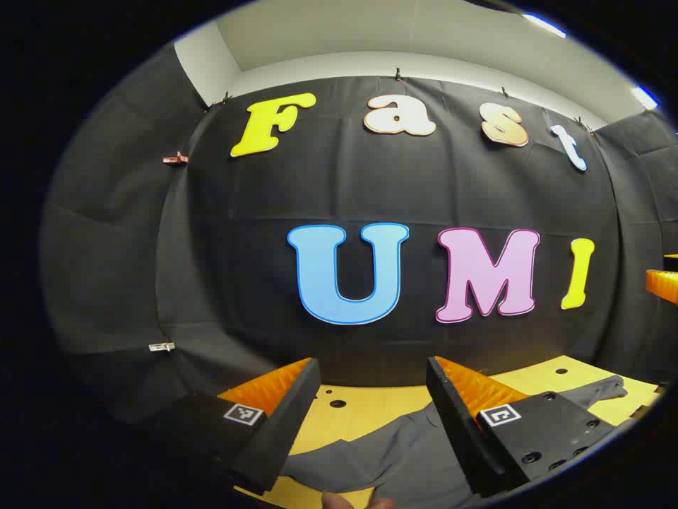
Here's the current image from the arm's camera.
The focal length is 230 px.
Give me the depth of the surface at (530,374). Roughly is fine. 50 cm
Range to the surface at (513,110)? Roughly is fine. 53 cm
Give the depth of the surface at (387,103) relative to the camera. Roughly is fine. 61 cm
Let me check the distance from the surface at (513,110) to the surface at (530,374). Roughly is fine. 123 cm
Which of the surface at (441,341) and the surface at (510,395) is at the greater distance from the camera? the surface at (441,341)
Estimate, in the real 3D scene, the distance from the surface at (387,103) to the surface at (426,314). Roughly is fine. 80 cm
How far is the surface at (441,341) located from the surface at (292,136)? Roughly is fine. 88 cm
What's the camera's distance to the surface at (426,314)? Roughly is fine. 59 cm
